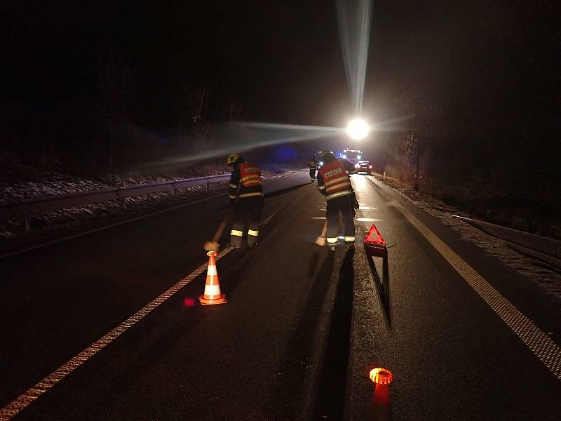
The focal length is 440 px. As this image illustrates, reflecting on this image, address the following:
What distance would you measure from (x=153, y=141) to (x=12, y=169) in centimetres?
1473

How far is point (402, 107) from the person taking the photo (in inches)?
1130

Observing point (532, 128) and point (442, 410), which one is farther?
point (532, 128)

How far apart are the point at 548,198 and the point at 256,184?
1666 cm

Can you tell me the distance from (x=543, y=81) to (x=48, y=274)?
24.4m

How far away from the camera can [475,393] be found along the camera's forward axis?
10.9 ft

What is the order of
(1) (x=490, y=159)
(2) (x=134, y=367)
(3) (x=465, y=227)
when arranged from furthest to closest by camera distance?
(1) (x=490, y=159) > (3) (x=465, y=227) > (2) (x=134, y=367)

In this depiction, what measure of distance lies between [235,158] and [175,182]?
11110 millimetres

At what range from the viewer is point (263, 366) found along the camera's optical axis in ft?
12.1

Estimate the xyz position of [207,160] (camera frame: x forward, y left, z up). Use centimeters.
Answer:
(3609, 605, 414)

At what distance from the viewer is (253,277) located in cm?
641

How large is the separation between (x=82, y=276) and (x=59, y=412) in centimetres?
381

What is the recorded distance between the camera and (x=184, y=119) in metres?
32.2

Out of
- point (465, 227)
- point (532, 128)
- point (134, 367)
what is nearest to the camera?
point (134, 367)

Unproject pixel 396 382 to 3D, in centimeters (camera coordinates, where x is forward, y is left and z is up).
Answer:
(348, -92, -137)

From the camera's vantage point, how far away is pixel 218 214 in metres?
13.5

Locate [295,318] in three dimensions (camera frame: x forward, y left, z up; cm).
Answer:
(480, -17, -118)

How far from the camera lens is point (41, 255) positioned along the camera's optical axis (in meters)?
7.84

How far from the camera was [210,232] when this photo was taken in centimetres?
1023

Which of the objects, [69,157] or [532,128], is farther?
[532,128]

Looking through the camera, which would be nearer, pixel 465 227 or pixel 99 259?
pixel 99 259

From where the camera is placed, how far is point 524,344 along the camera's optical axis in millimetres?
4199

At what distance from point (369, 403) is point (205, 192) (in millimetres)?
19181
